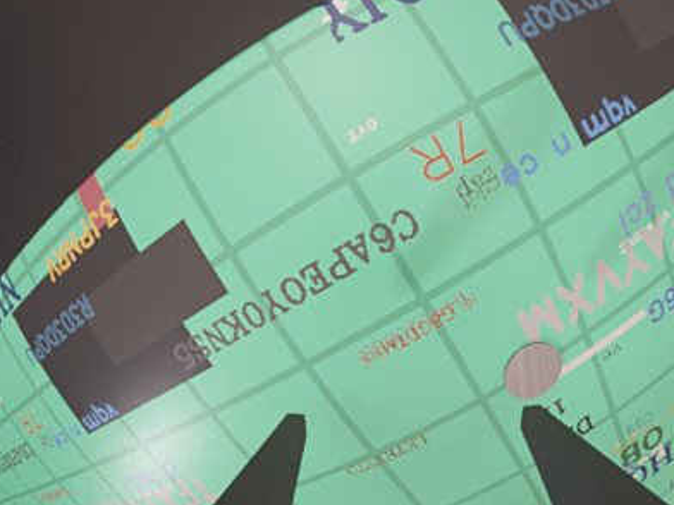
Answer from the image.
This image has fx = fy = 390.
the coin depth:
13.3 centimeters
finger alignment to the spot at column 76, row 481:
Left: 18.0 centimeters and down: 9.0 centimeters
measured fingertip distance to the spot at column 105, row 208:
13.2 centimeters
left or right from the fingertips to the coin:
Right
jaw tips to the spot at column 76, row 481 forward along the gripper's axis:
3.0 centimeters
